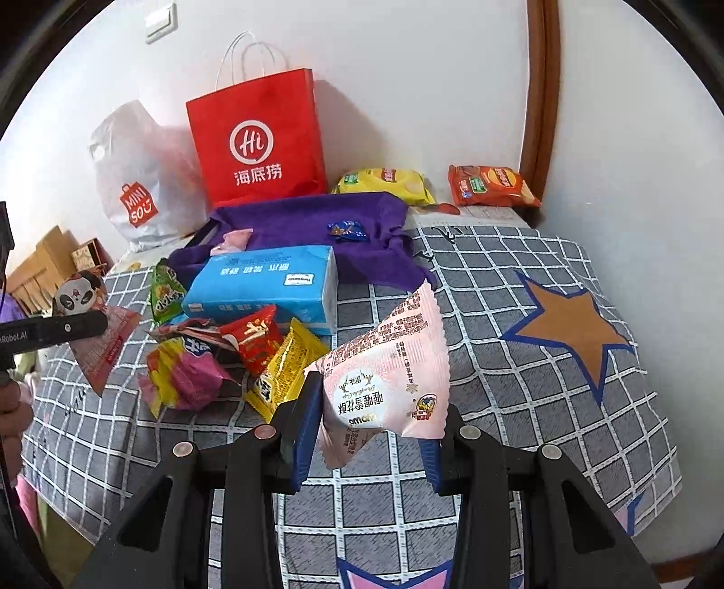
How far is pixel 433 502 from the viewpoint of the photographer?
0.517ft

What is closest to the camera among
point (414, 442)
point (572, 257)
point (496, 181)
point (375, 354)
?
point (375, 354)

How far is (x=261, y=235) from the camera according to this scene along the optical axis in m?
0.434

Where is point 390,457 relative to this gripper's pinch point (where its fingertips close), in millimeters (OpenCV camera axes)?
(16, 72, 55)

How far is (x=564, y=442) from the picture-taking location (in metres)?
0.172

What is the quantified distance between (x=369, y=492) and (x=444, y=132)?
621 mm

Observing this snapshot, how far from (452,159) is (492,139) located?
0.112 m

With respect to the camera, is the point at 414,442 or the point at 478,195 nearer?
the point at 414,442

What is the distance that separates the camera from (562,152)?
413 millimetres

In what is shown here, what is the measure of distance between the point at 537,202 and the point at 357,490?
60.7cm

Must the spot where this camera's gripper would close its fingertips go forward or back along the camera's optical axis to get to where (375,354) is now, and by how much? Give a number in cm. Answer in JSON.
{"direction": "back", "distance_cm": 3.4}

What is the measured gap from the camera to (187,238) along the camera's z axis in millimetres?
477

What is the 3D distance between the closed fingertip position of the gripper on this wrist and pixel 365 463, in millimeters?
93

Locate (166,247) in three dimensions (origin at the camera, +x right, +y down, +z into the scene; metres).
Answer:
(-0.417, -0.128, 0.461)

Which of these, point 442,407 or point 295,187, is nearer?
point 442,407

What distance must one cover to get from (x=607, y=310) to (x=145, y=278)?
0.721 meters

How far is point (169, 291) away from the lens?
0.284 meters

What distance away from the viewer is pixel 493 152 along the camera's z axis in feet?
1.699

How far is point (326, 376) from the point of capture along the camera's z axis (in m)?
0.108

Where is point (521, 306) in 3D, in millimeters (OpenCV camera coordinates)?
(176, -2, 287)

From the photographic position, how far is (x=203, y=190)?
47.2 cm

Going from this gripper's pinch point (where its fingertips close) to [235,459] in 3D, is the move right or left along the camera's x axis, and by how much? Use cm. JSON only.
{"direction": "left", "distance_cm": 3.7}

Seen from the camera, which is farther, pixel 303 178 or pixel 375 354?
pixel 303 178

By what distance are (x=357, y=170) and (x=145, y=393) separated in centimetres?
51.6

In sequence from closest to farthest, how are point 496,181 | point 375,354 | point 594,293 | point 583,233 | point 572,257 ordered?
point 375,354, point 594,293, point 572,257, point 583,233, point 496,181

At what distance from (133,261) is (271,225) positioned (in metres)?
0.339

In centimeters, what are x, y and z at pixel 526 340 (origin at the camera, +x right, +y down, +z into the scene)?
(16.1, 3.2, 25.1)
